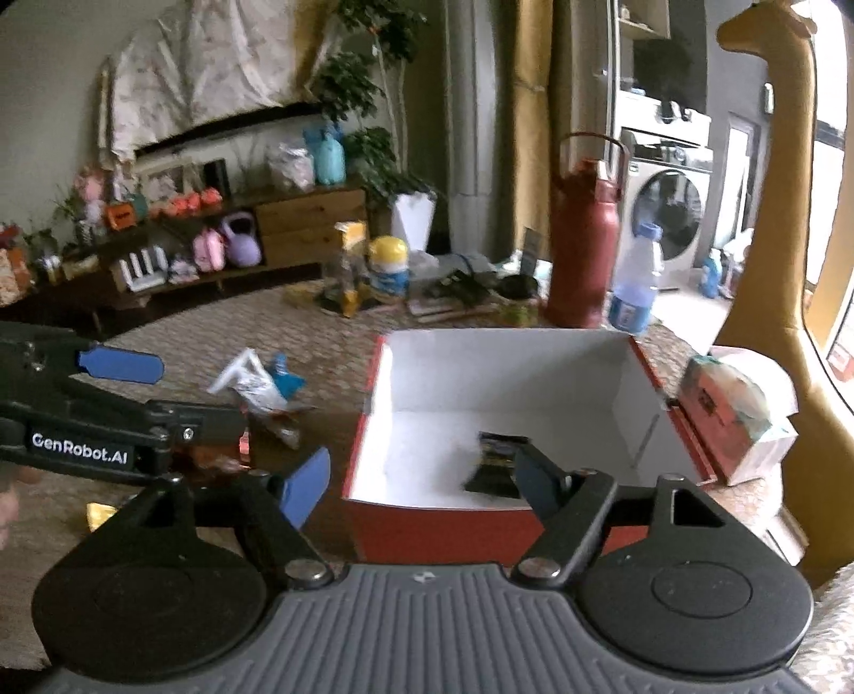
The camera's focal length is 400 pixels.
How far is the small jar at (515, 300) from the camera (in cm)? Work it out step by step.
Physical size ≈ 5.8 cm
Edge pixels: (499, 302), (539, 299)
Apparent size = √((539 − 499)² + (302 − 299)²) = 40 px
Distance from the camera = focal length × physical size ÷ apparent size = 400 × 5.8 ÷ 40 = 58.0 cm
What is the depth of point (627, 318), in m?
0.521
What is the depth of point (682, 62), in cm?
136.1
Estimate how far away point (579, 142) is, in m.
1.365
